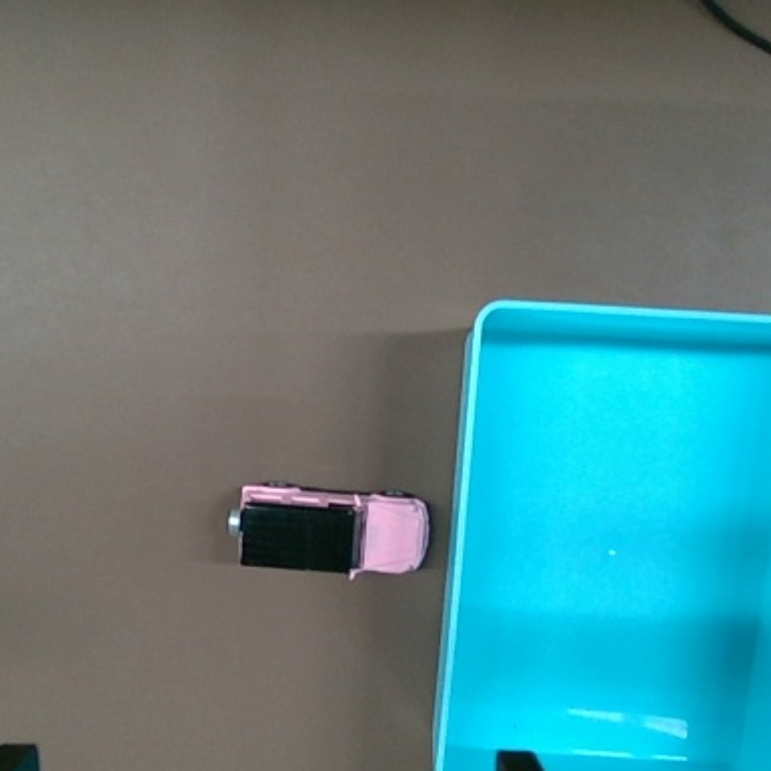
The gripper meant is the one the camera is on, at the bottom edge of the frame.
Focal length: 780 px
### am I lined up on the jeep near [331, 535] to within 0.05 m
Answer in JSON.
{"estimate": true}

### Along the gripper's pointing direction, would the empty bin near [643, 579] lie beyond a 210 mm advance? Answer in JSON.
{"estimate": true}

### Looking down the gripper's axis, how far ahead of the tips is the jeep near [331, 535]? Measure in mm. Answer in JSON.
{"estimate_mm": 309}

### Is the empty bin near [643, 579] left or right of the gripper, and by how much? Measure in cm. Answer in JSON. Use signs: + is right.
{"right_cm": 21.8}

